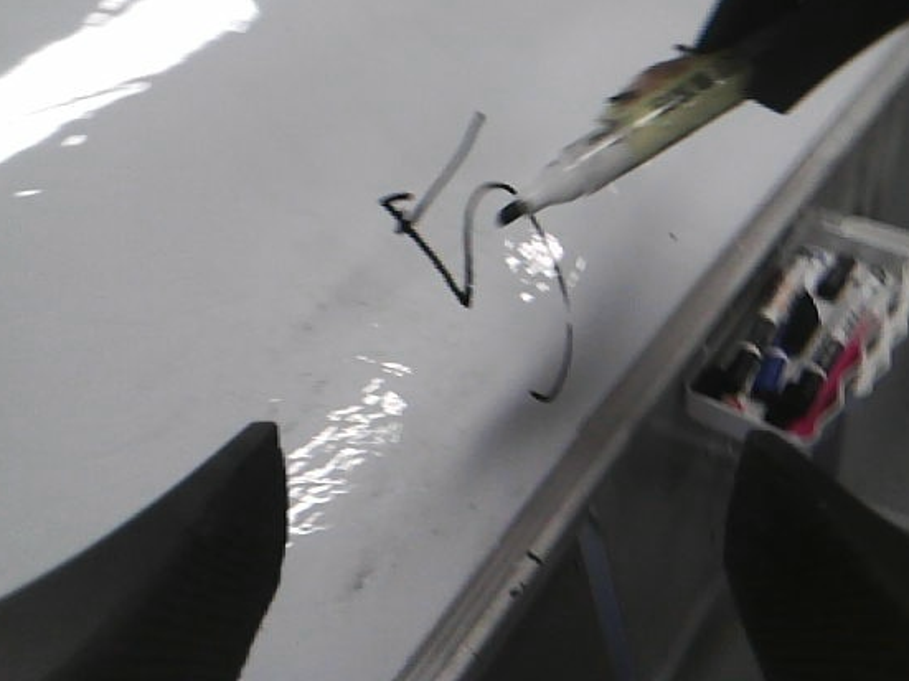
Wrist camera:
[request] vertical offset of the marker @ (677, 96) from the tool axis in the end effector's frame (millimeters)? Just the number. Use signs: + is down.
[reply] -34
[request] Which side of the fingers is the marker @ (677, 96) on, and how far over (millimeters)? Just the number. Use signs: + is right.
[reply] +47
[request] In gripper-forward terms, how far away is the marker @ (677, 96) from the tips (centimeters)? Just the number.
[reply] 12.3
